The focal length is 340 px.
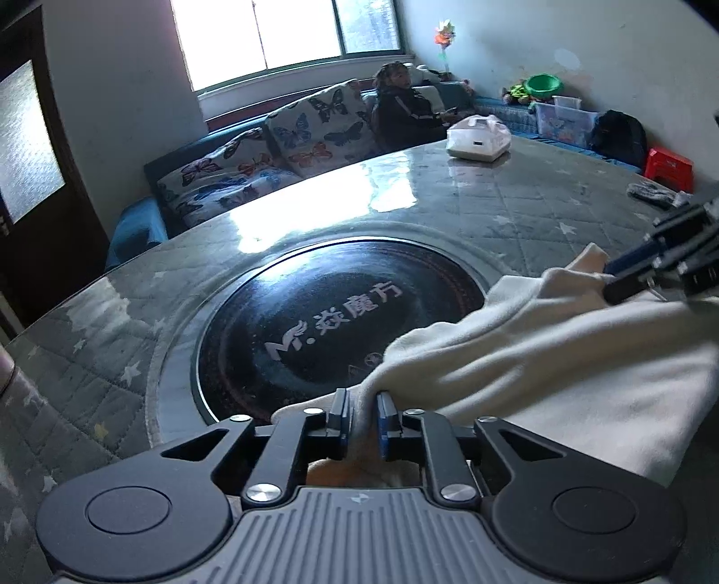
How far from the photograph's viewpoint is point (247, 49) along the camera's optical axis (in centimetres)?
185.9

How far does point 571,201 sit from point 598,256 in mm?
187

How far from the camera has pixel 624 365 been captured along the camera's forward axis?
136mm

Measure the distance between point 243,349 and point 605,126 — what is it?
217.6cm

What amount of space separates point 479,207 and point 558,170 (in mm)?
223

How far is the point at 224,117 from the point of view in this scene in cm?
173.0

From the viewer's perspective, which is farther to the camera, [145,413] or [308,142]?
[308,142]

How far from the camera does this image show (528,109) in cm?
171.3

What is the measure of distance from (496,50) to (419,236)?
100.99 inches

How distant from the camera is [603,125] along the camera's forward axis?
131.9 cm

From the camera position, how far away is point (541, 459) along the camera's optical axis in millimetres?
72

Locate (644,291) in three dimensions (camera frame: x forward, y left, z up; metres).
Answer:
(0.162, -0.187, 0.016)

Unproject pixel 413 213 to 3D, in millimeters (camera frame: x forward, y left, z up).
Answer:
(360, -58, 116)

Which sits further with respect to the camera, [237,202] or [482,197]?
[237,202]

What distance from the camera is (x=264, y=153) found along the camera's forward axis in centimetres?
154.4

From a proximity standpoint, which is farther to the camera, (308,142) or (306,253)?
(308,142)

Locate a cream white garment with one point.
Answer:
(539, 360)

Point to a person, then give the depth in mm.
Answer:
(405, 112), 1558 mm

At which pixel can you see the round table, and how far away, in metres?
(517, 202), 0.349 metres

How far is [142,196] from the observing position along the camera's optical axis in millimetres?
1447

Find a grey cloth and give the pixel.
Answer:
(652, 193)

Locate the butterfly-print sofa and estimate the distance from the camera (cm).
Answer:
(279, 148), 158.1 cm
